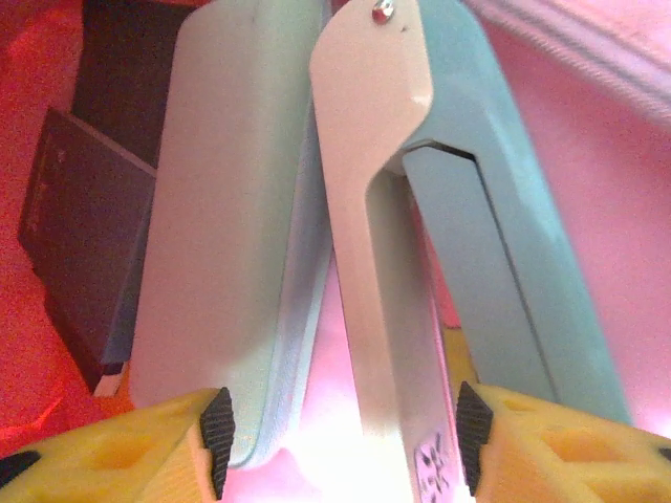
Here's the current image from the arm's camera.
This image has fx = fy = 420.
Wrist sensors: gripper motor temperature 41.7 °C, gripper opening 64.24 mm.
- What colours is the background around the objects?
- pink and red
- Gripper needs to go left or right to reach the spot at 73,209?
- left
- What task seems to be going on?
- reaching to grasp an object
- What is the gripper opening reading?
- 64.24 mm
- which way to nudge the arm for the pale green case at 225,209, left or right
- left
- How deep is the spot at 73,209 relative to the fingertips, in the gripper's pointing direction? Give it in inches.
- 5 in
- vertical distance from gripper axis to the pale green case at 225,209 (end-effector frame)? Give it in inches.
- 1 in up
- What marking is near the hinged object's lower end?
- dark marks on a pinkish patch
